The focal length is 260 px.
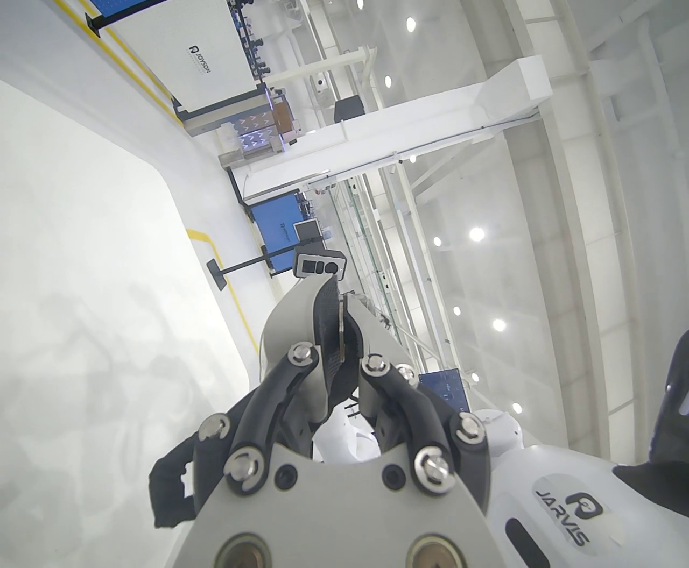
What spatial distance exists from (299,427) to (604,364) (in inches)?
159.45

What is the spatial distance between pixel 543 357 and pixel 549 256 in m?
1.413

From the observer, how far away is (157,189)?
57.2cm

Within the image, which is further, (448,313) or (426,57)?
(448,313)

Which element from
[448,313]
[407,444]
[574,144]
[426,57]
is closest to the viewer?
[407,444]

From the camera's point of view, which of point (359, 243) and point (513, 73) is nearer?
point (513, 73)

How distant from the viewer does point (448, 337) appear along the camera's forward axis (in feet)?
16.158

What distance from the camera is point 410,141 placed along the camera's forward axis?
3.623 meters

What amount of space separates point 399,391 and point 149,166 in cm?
73.5

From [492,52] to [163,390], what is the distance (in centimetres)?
457.1

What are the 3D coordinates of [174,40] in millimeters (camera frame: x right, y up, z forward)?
(-1413, 2192, 2043)

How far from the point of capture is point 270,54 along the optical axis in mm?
4107

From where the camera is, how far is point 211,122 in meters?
2.997

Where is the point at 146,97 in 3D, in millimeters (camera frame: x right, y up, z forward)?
(-1790, 1835, 2266)

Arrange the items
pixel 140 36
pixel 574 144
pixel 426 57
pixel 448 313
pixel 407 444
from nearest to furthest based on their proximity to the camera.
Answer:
pixel 407 444 < pixel 140 36 < pixel 574 144 < pixel 426 57 < pixel 448 313

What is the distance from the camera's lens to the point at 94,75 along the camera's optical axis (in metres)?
1.582

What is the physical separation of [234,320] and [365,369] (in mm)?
2849

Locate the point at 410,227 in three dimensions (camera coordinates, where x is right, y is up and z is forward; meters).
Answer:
(1.410, 1.228, 4.881)

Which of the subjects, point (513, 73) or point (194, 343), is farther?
point (513, 73)

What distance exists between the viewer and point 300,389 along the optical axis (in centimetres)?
8.6

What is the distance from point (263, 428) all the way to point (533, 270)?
4.156m

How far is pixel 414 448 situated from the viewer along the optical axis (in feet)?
0.207

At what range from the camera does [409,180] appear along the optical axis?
4749mm
